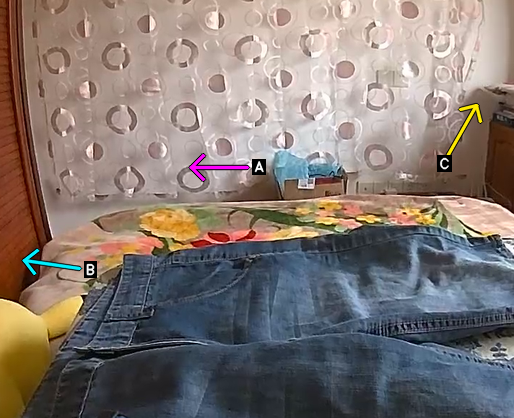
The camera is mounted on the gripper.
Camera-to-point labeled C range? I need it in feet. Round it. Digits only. 7
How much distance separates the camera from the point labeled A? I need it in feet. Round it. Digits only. 7
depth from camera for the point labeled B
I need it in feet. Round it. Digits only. 4
